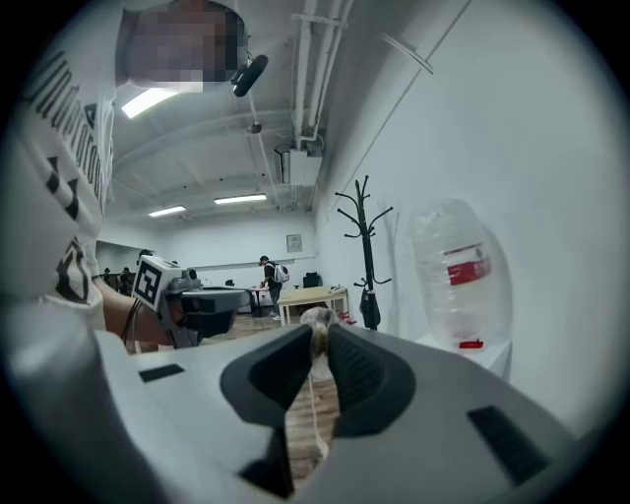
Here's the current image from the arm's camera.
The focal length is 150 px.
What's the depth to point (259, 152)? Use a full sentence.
Relative to the camera, point (259, 152) sits at a depth of 248.4 centimetres.
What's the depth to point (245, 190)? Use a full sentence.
Relative to the camera, point (245, 190) sits at a depth of 333.3 centimetres.
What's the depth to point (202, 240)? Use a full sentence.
Relative to the camera, point (202, 240) sits at a depth of 399.2 centimetres.
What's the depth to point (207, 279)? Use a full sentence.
Relative to the camera, point (207, 279) sits at a depth of 389.9 centimetres.
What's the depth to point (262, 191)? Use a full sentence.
Relative to the camera, point (262, 191) sits at a depth of 355.7 centimetres.
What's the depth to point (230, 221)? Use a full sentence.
Relative to the camera, point (230, 221) sits at a depth of 423.1 centimetres.
